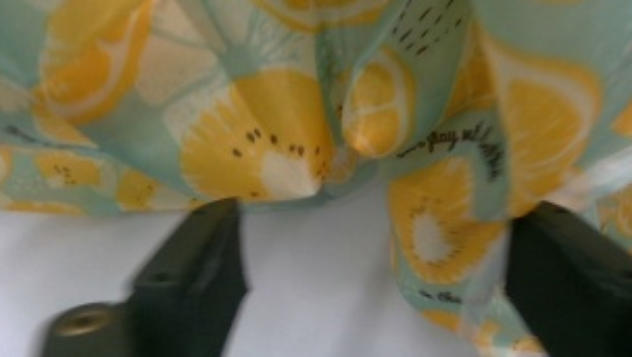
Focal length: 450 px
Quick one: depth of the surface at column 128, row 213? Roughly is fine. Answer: 25 cm.
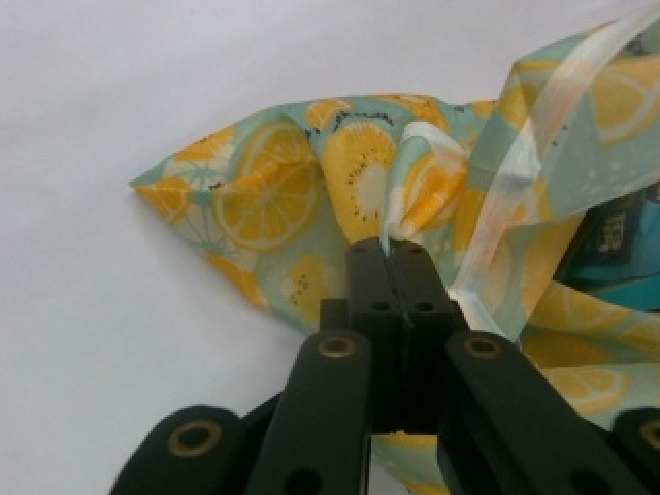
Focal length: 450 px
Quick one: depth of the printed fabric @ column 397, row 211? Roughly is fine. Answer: 14 cm.
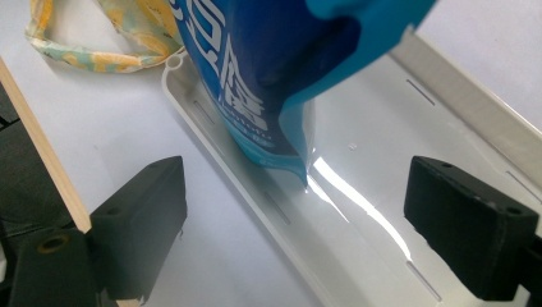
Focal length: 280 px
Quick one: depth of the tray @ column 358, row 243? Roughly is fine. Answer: 23 cm.
